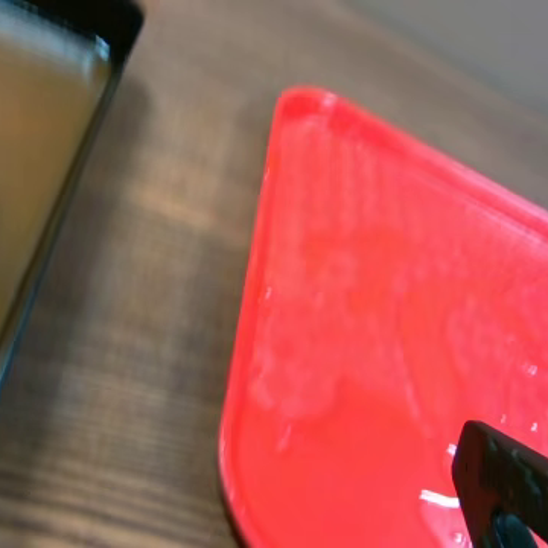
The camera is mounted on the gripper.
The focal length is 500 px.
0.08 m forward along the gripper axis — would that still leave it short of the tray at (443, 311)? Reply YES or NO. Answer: YES
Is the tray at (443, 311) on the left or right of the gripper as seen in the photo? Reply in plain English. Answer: Easy: right.
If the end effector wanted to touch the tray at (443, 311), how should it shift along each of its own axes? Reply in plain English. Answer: Shift 0.135 m to the right, 0.071 m down and 0.175 m forward.
